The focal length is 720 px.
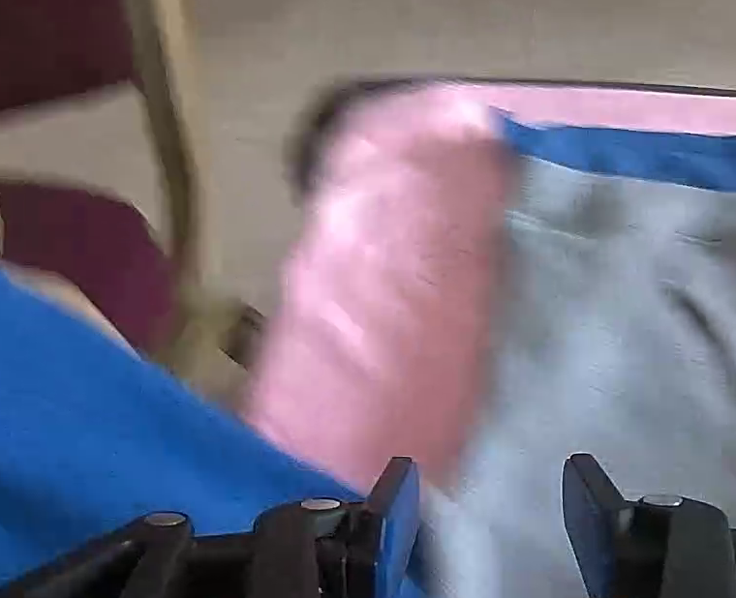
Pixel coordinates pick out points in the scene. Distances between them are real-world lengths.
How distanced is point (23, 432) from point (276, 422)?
11.7 cm

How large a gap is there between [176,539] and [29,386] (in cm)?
15.5

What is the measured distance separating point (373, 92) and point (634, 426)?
1.003 feet

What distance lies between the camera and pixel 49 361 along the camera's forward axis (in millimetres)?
231

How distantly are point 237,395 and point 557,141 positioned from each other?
23.0 cm

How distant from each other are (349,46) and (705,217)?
1.151 m

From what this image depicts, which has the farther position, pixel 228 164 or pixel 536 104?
pixel 228 164

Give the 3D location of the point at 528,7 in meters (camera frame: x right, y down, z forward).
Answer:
(0.327, -0.632, 1.431)

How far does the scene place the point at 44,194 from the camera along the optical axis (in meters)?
0.361

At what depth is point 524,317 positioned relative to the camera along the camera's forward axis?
298 millimetres

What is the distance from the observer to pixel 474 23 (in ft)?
4.580

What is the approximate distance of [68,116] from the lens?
1.360 metres

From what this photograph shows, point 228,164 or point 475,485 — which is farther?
point 228,164

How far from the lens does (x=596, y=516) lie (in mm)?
106

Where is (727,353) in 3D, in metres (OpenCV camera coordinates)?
(0.152, 0.024, 0.278)

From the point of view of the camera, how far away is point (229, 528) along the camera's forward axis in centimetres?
20.7

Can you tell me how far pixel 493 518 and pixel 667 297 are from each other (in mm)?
136

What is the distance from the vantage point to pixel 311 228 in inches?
14.97

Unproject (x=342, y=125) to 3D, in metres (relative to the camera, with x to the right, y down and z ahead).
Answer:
(-0.019, -0.112, 0.459)

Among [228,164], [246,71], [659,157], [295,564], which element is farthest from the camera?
[246,71]

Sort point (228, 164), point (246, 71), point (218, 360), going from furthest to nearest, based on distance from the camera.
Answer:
point (246, 71), point (228, 164), point (218, 360)

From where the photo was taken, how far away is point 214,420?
0.236 meters

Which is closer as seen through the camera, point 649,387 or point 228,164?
point 649,387
